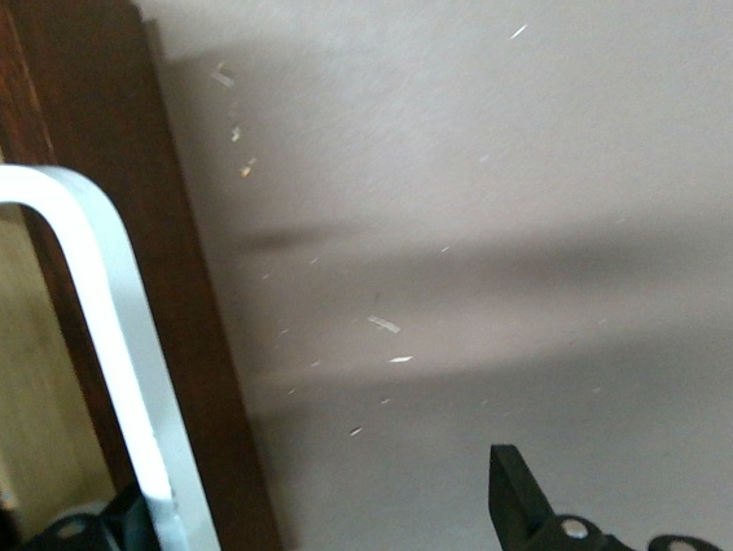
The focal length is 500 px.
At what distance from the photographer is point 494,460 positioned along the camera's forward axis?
0.485 ft

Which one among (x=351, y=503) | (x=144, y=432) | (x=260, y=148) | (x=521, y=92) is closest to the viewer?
(x=144, y=432)

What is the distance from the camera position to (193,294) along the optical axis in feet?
0.80

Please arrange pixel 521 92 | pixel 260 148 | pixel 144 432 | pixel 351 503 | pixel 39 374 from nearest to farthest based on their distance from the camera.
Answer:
pixel 144 432 < pixel 39 374 < pixel 521 92 < pixel 260 148 < pixel 351 503

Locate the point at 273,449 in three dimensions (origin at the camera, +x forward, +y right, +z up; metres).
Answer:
(0.287, -0.053, -0.100)

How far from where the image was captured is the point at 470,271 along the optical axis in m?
0.25

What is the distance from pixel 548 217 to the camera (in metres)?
0.24

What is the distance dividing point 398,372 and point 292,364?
0.06m

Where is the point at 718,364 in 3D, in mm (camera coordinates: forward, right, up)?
(240, 171, -43)

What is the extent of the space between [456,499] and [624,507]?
0.292ft

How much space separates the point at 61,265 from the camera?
145 millimetres

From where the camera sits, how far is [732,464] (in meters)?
0.25

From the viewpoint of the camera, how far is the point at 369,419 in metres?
0.27

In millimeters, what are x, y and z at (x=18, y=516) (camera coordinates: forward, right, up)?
(132, -92, -64)

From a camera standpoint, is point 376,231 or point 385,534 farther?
point 385,534

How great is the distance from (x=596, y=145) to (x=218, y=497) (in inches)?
9.25

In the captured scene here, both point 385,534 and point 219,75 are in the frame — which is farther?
point 385,534

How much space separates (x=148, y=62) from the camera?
9.47 inches

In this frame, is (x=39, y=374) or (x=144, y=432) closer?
(x=144, y=432)

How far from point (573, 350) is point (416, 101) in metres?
0.14

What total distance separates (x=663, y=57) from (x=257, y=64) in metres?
0.18

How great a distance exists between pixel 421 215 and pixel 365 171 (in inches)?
1.36

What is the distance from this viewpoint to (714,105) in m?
0.21
